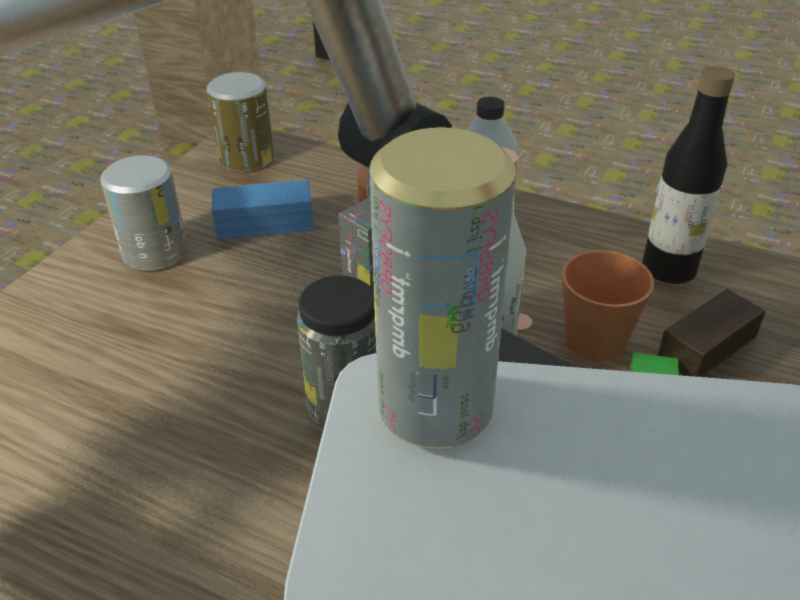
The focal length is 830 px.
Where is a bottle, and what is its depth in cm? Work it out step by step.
Location: (690, 184)
Edges: (666, 282), (719, 67)
Size in the image = √((719 − 666)² + (282 − 67)²) = 221 px
Real size ≈ 23.5 cm
Depth = focal length × real size ÷ size in the image = 830 × 23.5 ÷ 221 = 88.3 cm
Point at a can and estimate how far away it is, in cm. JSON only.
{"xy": [439, 281], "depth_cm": 30.2}
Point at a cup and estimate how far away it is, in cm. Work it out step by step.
Location: (605, 285)
Edges: (608, 251), (608, 360)
Size in the image = 360 − 251 = 109 px
Real size ≈ 10.7 cm
Depth = focal length × real size ÷ size in the image = 830 × 10.7 ÷ 109 = 81.5 cm
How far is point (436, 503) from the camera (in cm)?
34.5
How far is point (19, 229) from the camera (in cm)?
262.9
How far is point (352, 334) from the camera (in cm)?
67.2
